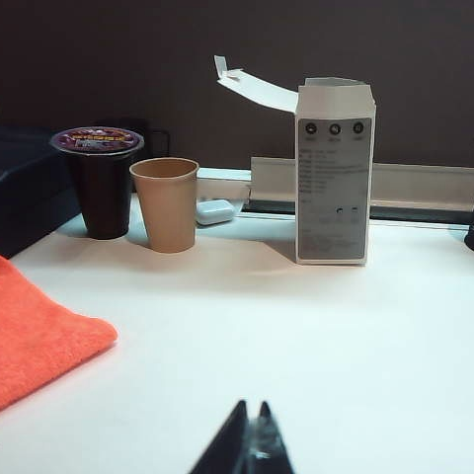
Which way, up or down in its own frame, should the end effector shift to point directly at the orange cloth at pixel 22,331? Down.
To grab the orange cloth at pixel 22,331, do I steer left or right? left
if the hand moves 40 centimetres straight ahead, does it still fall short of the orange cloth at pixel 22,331 No.
